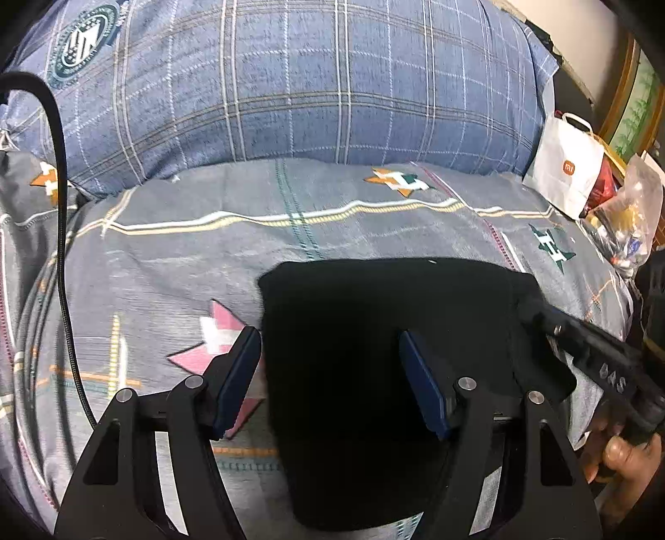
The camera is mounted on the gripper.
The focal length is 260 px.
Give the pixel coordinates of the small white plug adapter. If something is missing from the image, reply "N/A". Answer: N/A
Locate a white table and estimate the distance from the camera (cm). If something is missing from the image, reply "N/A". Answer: N/A
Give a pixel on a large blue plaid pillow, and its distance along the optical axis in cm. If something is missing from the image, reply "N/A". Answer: [291, 83], 28 centimeters
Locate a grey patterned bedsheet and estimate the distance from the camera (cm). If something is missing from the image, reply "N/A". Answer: [187, 257], 20 centimeters
